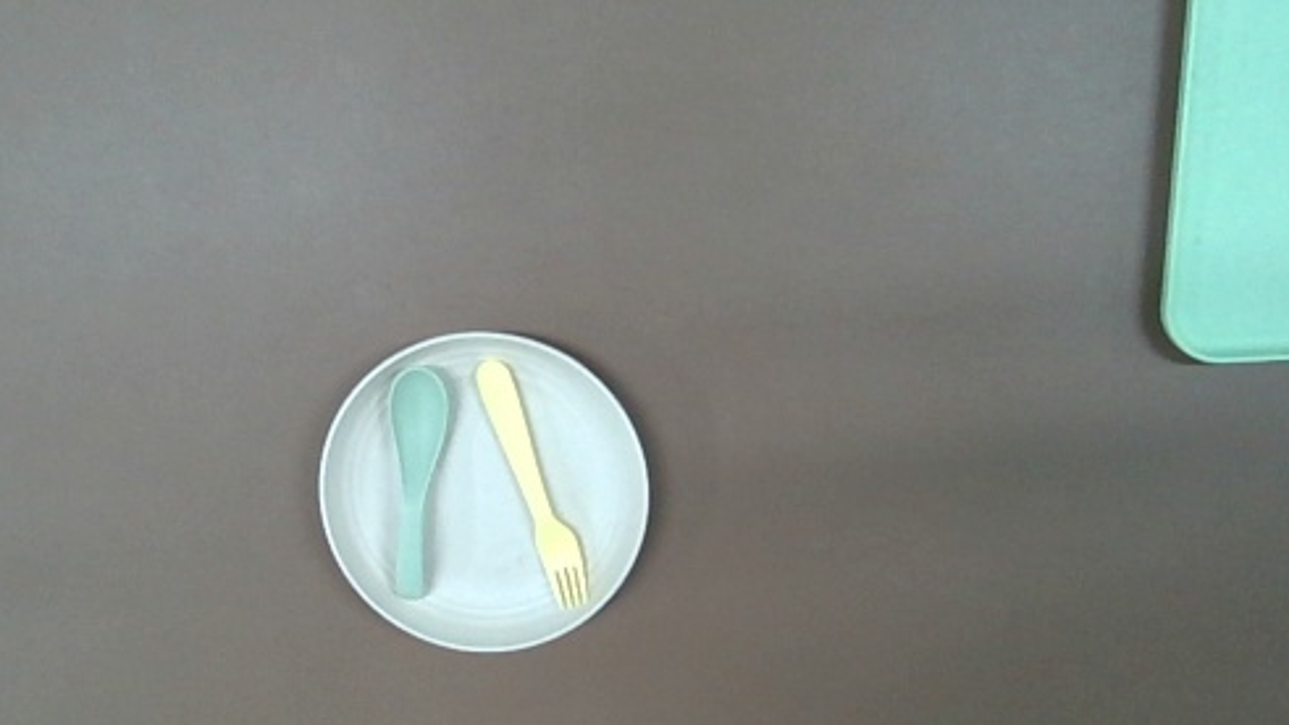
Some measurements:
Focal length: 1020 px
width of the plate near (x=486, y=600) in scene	20 cm
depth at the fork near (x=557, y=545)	63 cm
